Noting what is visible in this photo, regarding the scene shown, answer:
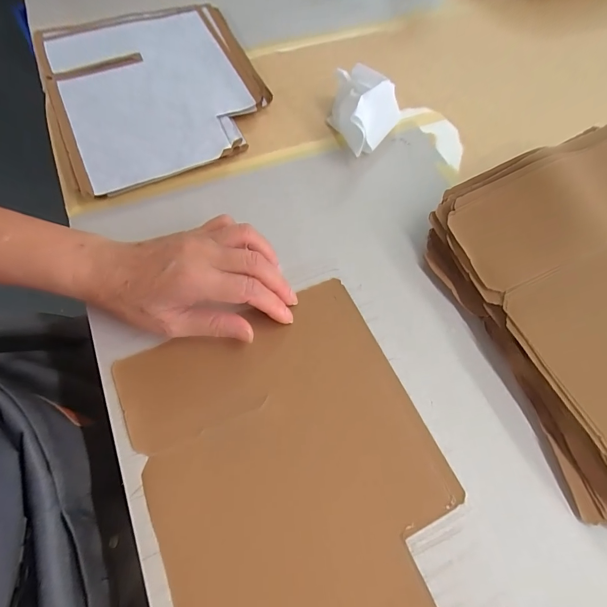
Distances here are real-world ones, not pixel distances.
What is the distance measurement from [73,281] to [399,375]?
0.253m

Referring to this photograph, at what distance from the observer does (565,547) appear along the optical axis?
0.241 metres

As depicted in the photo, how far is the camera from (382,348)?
29.5 cm

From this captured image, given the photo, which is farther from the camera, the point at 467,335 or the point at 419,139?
the point at 419,139

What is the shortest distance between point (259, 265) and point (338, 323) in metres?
0.084

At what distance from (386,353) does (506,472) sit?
11.7cm

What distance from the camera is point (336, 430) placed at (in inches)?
10.62

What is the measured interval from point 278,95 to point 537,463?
42.4 cm

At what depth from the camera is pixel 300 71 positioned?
0.430 meters

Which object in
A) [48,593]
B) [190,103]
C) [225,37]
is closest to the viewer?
[48,593]

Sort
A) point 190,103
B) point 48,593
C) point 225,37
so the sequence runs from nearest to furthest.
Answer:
point 48,593 → point 190,103 → point 225,37

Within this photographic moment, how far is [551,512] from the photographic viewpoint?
249mm

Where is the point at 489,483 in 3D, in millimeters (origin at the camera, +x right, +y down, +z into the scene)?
(131, 126, 256)

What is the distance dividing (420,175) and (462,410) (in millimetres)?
234

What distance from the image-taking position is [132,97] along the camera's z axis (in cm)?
37.4

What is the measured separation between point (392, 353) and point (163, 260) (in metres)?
0.188

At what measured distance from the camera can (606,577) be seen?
9.29 inches

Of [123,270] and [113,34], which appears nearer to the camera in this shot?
[123,270]

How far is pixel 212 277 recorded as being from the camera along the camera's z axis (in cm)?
25.7

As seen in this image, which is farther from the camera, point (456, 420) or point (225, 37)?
point (225, 37)

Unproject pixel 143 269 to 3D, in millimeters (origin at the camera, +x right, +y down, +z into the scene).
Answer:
(-113, -24, 257)

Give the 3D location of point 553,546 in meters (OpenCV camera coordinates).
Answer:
(0.166, 0.161, 0.241)

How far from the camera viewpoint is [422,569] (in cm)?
23.3
